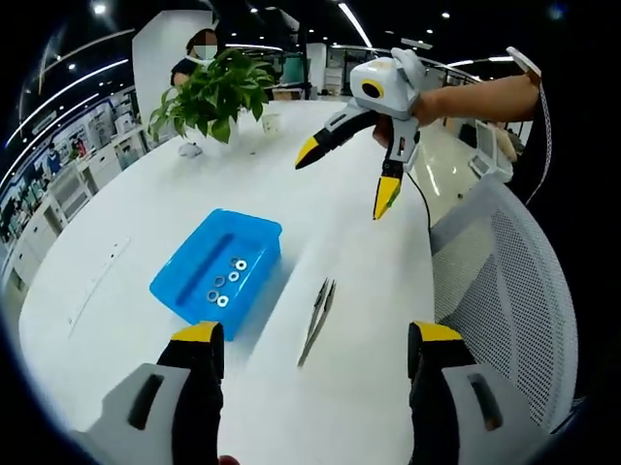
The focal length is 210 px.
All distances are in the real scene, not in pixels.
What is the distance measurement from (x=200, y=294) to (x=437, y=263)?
1.301 feet

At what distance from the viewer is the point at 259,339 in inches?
8.24

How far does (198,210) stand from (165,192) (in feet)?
0.605

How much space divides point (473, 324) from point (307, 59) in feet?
6.259

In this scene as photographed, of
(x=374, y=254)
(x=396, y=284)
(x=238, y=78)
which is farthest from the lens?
(x=238, y=78)

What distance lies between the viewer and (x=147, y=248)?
0.984ft

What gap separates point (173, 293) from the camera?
0.735 ft

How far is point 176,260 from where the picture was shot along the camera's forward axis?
22.8cm

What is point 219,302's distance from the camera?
235mm

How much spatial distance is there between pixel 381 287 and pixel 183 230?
36.1 centimetres

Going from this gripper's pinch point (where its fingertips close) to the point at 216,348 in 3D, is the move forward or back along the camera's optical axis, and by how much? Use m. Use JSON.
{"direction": "back", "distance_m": 0.032}

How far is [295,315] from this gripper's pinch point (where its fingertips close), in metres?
0.128

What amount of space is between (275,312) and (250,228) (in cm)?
12.6

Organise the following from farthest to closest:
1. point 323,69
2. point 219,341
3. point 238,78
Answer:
1. point 323,69
2. point 238,78
3. point 219,341

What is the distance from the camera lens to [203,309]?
228 mm

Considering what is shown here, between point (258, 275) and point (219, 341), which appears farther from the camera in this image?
point (258, 275)

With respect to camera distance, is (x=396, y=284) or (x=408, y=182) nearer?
(x=396, y=284)

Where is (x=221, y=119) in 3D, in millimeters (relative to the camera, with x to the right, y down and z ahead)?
(-250, -306, 450)

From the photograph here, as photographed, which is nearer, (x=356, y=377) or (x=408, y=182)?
(x=356, y=377)

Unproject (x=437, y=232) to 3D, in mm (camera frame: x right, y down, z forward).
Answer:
(225, -2, 330)

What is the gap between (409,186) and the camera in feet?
1.492

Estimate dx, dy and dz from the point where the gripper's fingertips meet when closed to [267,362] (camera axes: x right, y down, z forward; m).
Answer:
(-0.056, 0.085, 0.074)

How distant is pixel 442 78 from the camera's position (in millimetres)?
3190

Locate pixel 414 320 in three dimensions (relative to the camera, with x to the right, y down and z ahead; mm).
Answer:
(129, 112, 225)

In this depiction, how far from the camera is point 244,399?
0.509ft

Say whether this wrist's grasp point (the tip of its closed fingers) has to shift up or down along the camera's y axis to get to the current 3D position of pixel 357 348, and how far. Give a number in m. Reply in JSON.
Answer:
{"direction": "down", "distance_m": 0.073}

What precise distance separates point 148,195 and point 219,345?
0.573 metres
